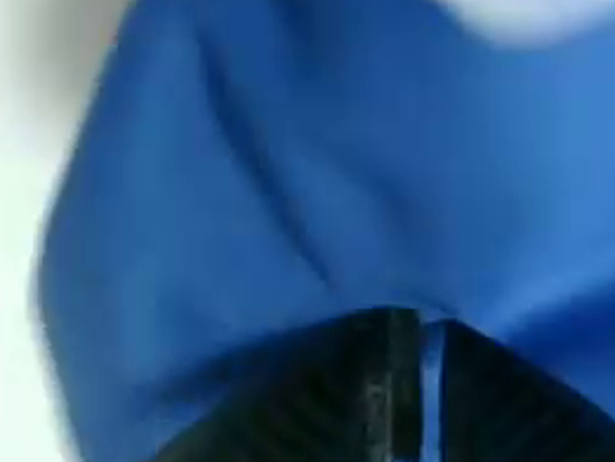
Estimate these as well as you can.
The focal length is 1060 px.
Depth to the spot at pixel x=342, y=375, please. Answer in meters.
That's 0.123 m.
Find the depth of the spot at pixel x=29, y=170. Answer in meters.
Roughly 0.192 m.
Report the point-to-point distance between the spot at pixel x=298, y=302 and the spot at pixel x=342, y=375. Answer in meters.
I get 0.024 m.
Tell me which of the spot at pixel x=149, y=43 and the spot at pixel x=12, y=177 is more distant from the lens.
The spot at pixel x=12, y=177 sits farther back.
distance from camera to the spot at pixel x=298, y=302? Answer in meters.
I'd say 0.145 m.
